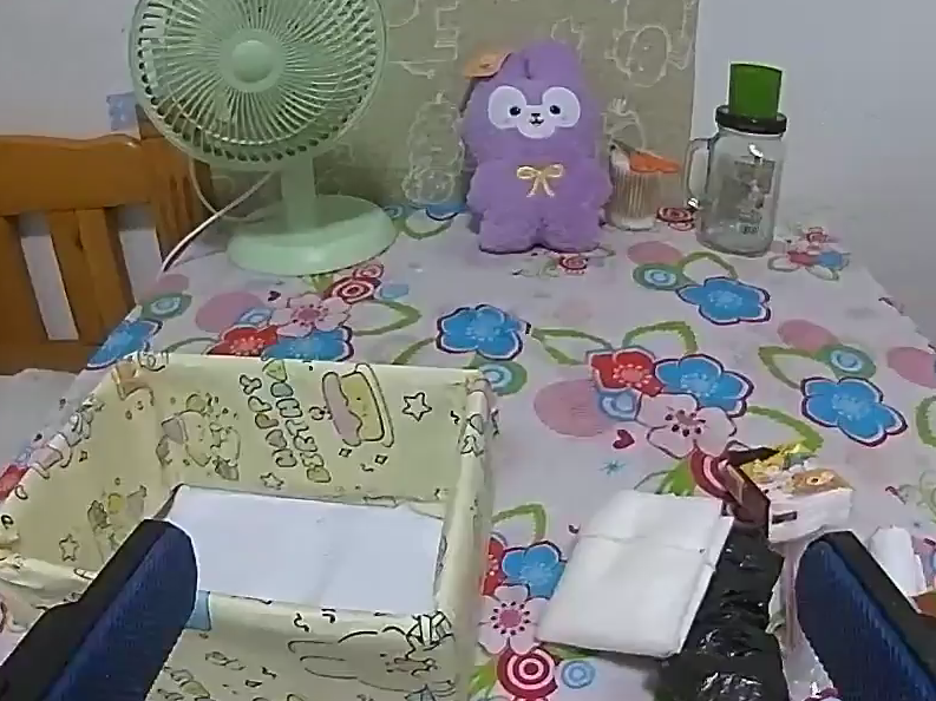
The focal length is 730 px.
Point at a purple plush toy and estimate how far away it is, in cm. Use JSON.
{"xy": [532, 120], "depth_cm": 68.6}
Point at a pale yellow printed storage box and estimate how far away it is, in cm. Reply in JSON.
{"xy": [388, 434], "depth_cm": 35.6}
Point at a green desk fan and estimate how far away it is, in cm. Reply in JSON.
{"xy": [257, 35], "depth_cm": 51.6}
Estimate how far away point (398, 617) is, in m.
0.218
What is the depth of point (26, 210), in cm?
78.0
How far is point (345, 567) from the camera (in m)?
0.342
